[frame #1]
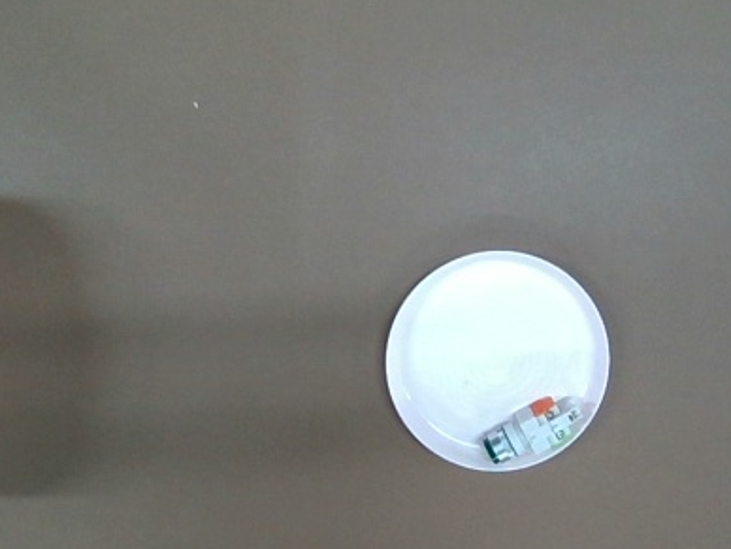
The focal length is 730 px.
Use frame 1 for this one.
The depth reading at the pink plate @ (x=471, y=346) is 616 mm.
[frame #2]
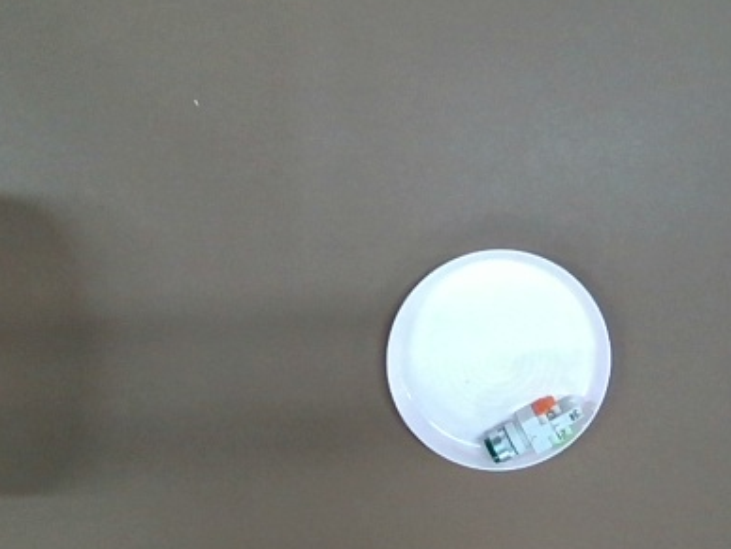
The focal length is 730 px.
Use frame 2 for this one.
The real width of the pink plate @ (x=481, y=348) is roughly 186 mm.
